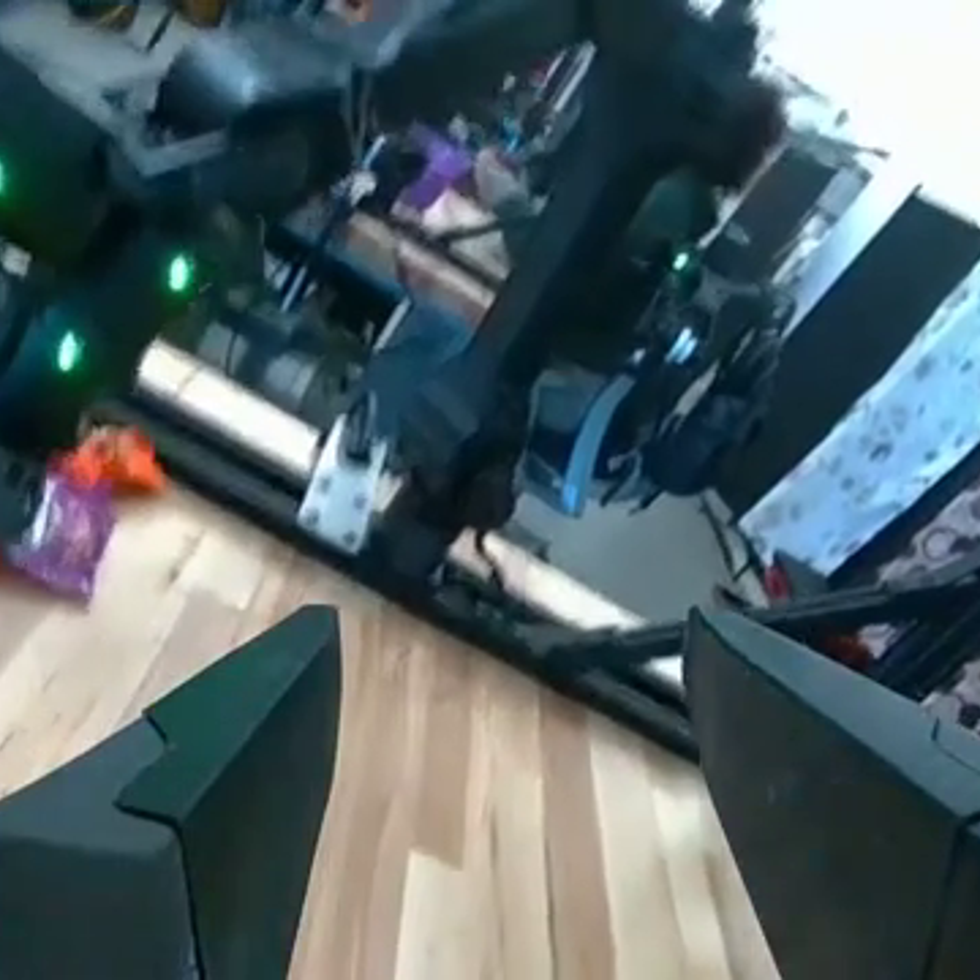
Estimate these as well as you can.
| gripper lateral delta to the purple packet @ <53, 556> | left 8.8 in |
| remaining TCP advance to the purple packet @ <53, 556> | 13.4 in |
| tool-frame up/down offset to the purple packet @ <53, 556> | down 5.4 in |
